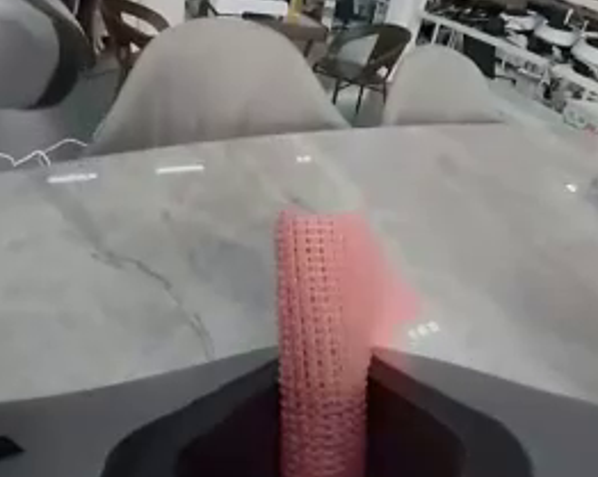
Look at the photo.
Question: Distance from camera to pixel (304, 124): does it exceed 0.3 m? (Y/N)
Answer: Y

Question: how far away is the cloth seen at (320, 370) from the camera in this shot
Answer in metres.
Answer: 0.079 m or so.

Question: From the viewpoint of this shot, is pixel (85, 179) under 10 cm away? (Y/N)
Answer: N

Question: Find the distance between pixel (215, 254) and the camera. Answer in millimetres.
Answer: Around 228 mm.

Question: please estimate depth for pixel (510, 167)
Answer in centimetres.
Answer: I'd estimate 38.6 cm.

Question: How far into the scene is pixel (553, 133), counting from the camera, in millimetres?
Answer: About 532 mm.

